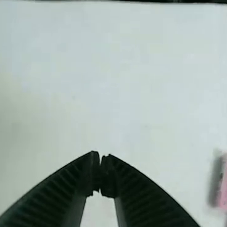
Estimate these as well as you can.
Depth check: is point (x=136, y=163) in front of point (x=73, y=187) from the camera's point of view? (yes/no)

No

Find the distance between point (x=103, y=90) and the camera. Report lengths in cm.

34.5

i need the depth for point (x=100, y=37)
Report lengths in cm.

37.2

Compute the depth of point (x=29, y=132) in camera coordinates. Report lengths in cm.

33.1

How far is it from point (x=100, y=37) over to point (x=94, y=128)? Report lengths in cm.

12.6

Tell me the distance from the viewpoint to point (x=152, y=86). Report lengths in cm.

34.5

